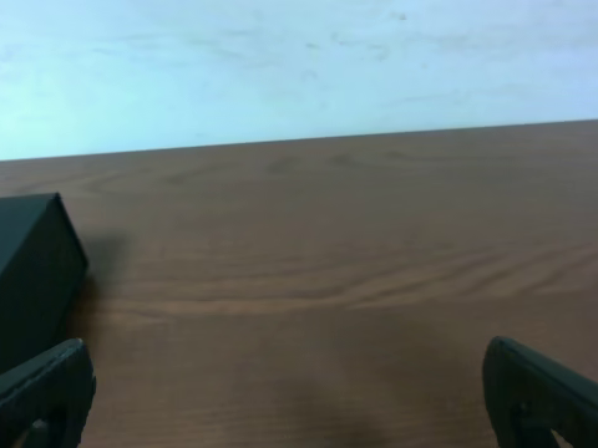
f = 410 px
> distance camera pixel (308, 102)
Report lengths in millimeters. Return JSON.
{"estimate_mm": 602}
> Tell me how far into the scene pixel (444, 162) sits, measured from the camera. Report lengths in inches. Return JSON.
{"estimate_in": 21.4}
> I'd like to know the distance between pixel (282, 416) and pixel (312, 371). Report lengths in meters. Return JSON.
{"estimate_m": 0.039}
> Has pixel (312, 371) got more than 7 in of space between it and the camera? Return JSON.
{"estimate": true}
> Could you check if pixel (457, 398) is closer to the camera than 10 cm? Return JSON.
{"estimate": false}
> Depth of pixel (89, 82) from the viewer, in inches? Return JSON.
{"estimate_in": 22.2}
